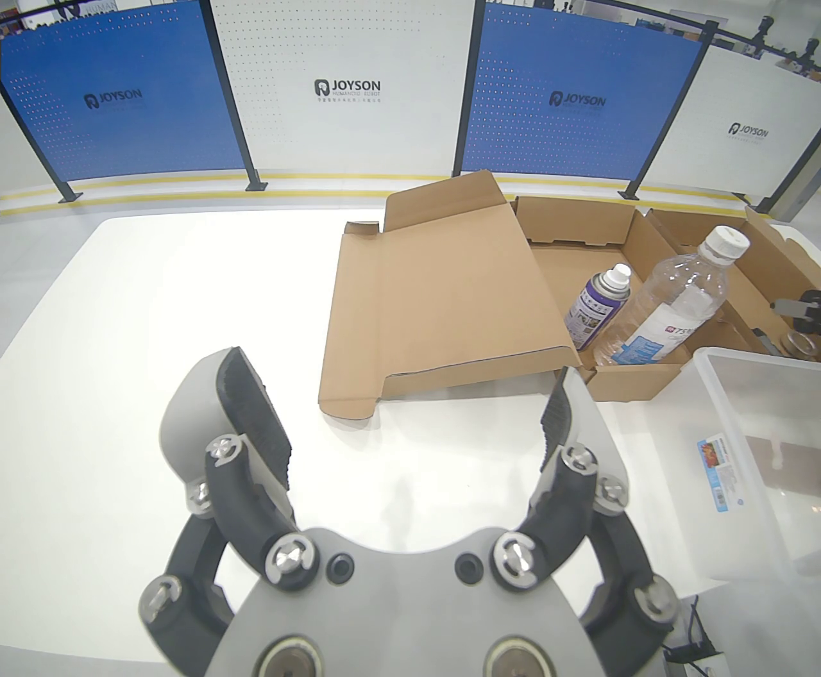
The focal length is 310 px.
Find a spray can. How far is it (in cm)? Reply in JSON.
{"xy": [605, 292], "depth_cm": 31.1}
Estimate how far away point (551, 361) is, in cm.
28.4
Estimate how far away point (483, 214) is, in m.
0.464
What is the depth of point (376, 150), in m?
2.062
